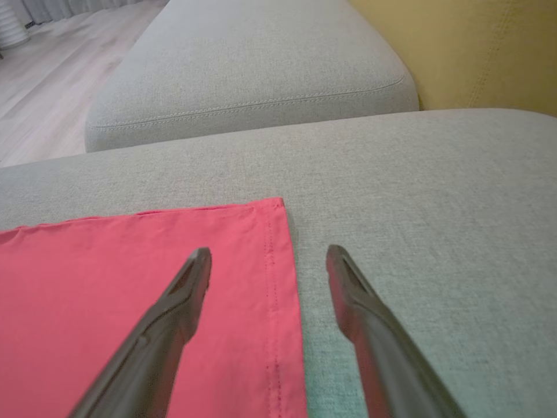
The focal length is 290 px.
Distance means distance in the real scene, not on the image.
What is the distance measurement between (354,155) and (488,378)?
0.593 ft

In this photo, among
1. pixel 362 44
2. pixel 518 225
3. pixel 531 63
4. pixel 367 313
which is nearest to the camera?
pixel 367 313

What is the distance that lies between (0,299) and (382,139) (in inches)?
12.52

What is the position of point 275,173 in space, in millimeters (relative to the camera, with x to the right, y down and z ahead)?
(-2, -29, 240)

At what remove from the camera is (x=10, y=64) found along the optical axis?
2024mm

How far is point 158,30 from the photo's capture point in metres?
0.67

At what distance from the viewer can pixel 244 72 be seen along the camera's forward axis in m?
0.45

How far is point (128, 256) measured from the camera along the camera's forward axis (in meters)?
0.18

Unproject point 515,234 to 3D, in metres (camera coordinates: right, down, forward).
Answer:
(0.149, 0.016, 0.182)

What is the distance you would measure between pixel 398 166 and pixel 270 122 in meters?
0.24

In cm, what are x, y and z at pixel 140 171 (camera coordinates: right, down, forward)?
(-12.9, -3.5, 26.4)

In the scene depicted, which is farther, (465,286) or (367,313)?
(465,286)

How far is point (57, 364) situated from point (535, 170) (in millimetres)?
348

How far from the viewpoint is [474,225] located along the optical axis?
18.8cm

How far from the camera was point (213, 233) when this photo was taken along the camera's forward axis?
19.1 cm

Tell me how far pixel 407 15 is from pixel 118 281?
589 mm

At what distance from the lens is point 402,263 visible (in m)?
0.17

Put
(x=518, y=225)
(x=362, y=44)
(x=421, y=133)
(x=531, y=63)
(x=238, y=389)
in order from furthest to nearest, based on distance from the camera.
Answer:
(x=362, y=44) > (x=531, y=63) > (x=421, y=133) > (x=518, y=225) > (x=238, y=389)

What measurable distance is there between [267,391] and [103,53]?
233.3 cm

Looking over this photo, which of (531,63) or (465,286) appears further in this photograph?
(531,63)

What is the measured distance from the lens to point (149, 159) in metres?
0.28

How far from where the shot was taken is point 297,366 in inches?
5.14

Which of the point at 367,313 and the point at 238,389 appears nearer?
the point at 367,313
